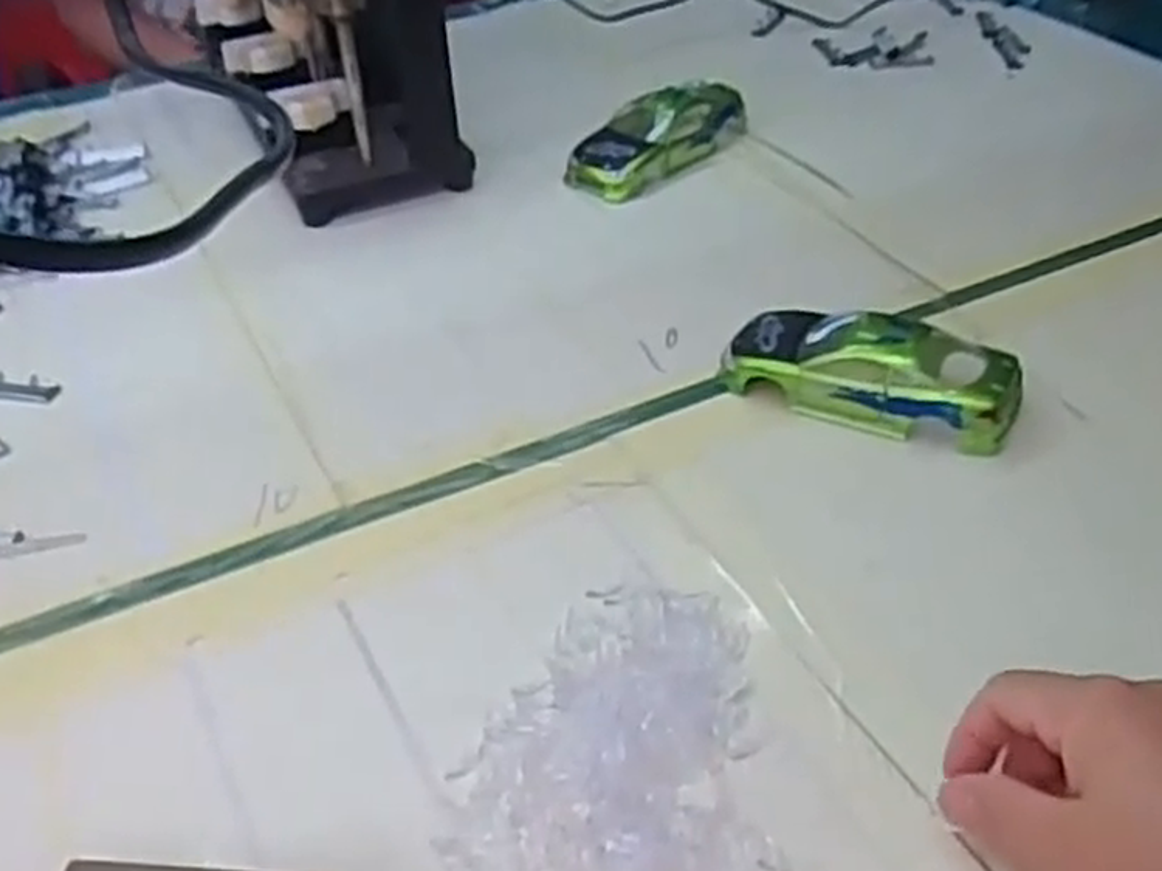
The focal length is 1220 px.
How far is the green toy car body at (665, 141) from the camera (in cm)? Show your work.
Endpoints: (567, 185), (738, 91)
Physical size ≈ 12.1 cm
Size in pixels = √((738 - 567)² + (185 - 91)²) = 195 px
Distance = focal length · physical size / size in pixels = 1220 · 12.1 / 195 = 75.7 cm
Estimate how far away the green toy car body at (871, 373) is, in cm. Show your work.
Endpoints: (736, 334), (1018, 412)
Physical size ≈ 13.1 cm
Size in pixels = √((1018 - 736)² + (412 - 334)²) = 293 px
Distance = focal length · physical size / size in pixels = 1220 · 13.1 / 293 = 54.5 cm
